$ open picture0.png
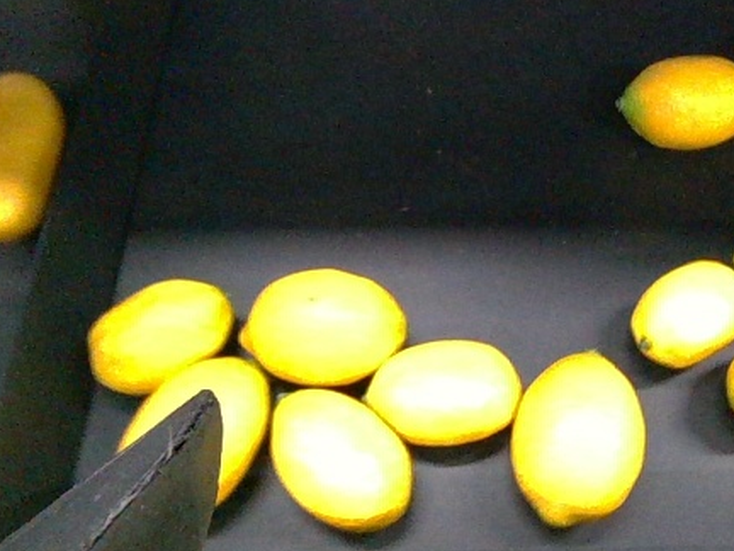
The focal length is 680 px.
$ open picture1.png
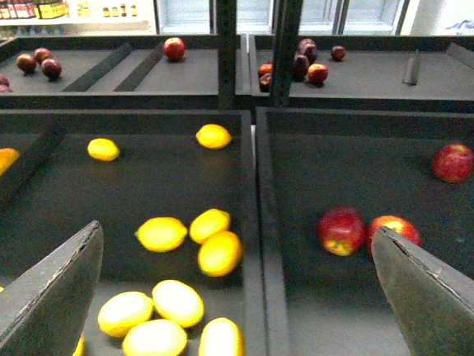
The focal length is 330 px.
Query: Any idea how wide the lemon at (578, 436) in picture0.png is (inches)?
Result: 2.8 inches
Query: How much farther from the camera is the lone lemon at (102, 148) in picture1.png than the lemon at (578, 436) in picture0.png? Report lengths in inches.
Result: 20.1 inches
